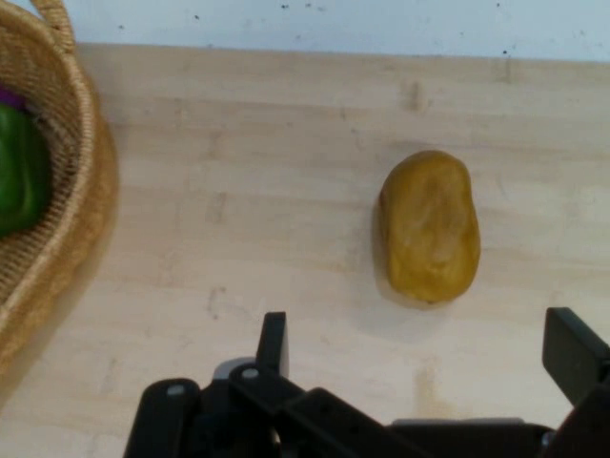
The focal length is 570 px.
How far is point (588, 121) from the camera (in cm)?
40.5
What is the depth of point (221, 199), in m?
0.419
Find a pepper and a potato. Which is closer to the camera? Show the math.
Pepper: pixel (20, 180), depth: about 38.9 cm
Potato: pixel (429, 225), depth: about 33.8 cm
Comparison: 33.8 < 38.9
Closer to the camera: potato
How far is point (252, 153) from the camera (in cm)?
42.9
